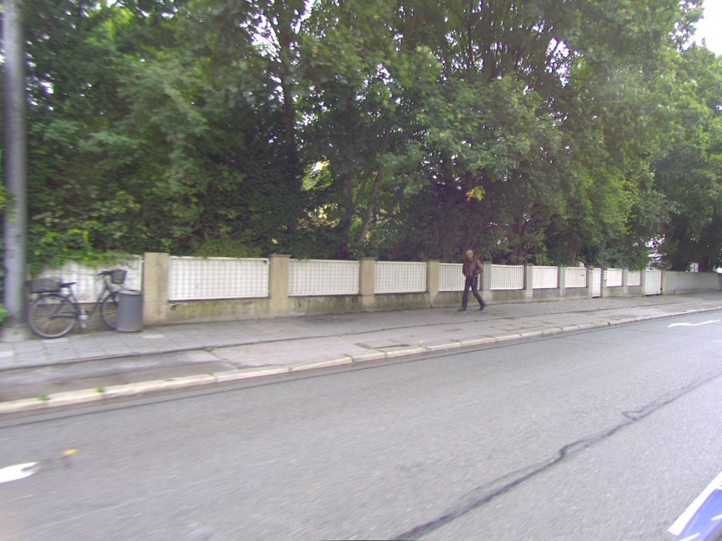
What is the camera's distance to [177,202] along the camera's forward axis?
9290 mm

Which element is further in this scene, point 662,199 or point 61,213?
point 662,199

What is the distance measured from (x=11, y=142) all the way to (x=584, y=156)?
43.7 feet

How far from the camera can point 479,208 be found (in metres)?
15.4

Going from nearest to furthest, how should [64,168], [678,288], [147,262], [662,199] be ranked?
[64,168], [147,262], [662,199], [678,288]

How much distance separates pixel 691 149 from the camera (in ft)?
71.5

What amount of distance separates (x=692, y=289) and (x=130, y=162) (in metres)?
35.4

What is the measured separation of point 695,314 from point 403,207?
40.4ft

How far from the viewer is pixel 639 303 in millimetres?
19579

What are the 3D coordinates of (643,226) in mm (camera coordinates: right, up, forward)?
(14971, 2237, 23365)

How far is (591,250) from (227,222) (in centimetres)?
1996

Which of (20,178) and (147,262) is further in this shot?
(147,262)

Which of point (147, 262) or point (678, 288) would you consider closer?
point (147, 262)

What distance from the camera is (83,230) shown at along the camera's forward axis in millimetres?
8328

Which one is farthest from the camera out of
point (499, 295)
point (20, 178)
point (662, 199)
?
point (662, 199)

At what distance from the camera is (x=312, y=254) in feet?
38.6

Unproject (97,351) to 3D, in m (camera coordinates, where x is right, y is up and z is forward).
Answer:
(-4.00, -1.19, 6.91)

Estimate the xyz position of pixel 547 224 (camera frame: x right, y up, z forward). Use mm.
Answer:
(8122, 1943, 19343)

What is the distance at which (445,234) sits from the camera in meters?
15.8

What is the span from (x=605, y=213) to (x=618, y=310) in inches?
183

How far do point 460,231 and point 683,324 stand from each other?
7.09 metres

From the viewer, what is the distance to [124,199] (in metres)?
8.69

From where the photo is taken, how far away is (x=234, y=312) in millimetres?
10229
